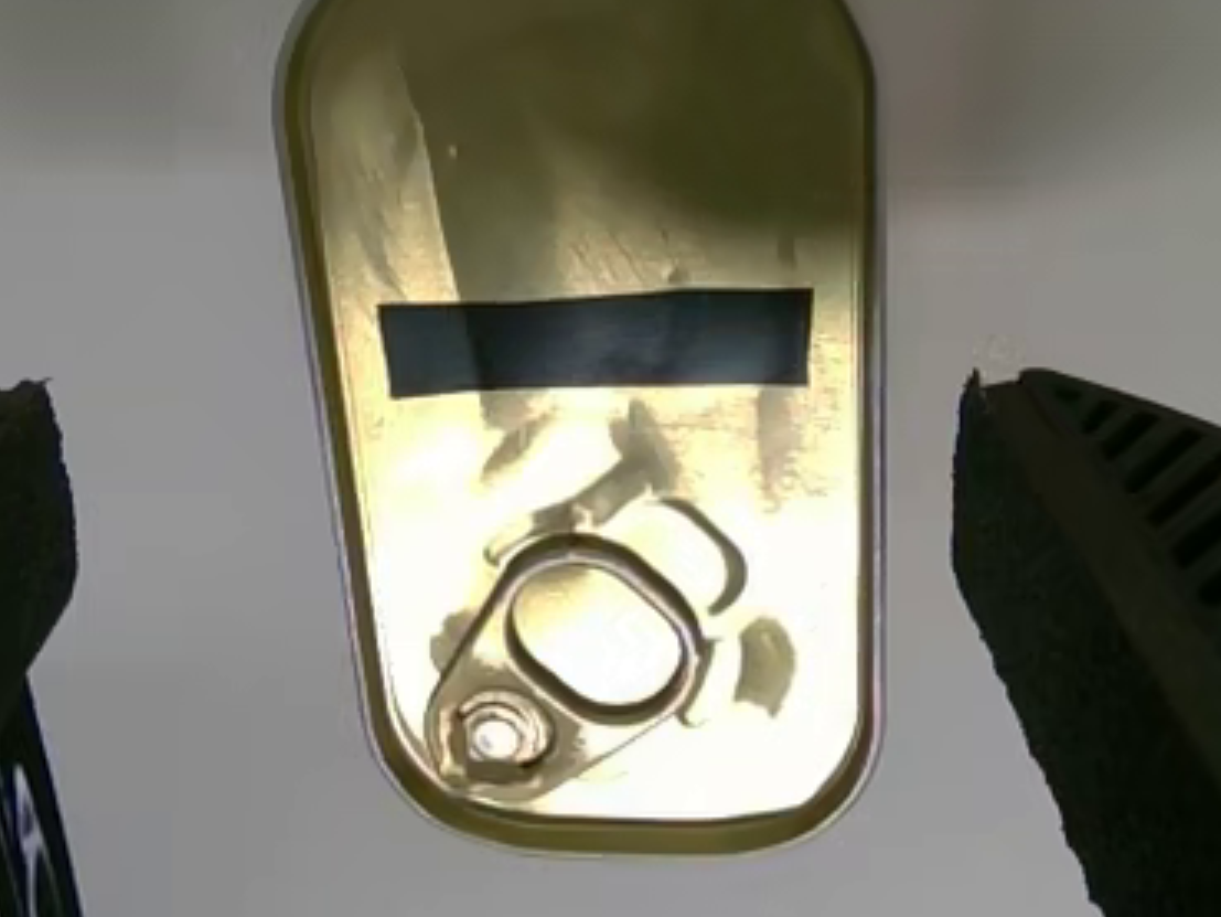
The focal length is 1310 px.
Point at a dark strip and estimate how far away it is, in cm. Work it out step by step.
Position in the image: (673, 336)
Edge pixels: (385, 347), (809, 336)
Size in the image = √((809 − 385)² + (347 − 336)²) = 424 px
Actual size ≈ 4.3 cm
Depth = focal length × actual size ÷ size in the image = 1310 × 4.3 ÷ 424 = 13.3 cm
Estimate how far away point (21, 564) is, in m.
0.11
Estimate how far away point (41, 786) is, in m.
0.21
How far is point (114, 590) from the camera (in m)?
0.20
